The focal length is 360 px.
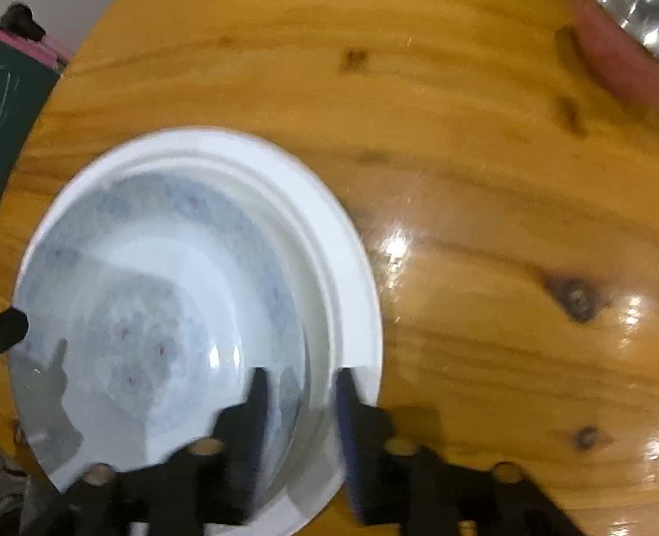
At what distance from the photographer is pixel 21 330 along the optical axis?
12.4cm

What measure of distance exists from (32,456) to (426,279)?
0.912 feet

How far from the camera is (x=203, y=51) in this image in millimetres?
212

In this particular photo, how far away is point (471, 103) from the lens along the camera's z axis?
0.176 m

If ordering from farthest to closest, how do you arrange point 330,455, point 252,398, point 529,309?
point 529,309 → point 330,455 → point 252,398

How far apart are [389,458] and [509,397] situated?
0.095m

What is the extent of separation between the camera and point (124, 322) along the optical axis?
0.163 metres

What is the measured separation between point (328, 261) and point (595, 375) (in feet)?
0.476

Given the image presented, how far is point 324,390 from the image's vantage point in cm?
13.2

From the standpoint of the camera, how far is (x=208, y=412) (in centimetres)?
14.6

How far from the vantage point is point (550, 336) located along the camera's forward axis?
5.67 inches

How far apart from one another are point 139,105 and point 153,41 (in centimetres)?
7.7

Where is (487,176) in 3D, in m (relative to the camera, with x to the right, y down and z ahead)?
(0.081, -0.047, 0.165)

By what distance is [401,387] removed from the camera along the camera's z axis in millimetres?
147

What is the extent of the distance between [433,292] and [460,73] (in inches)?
5.32

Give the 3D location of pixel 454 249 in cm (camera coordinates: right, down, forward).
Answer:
(5.8, -0.9, 15.9)

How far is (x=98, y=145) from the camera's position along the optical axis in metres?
0.204

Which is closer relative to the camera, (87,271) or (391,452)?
(391,452)

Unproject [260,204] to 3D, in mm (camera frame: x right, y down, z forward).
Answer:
(-31, -29, 159)

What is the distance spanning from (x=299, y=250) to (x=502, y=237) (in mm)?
97

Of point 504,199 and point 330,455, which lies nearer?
point 330,455

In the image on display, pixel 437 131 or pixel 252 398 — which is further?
pixel 437 131

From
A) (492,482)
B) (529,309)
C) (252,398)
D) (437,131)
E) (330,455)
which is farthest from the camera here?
(437,131)
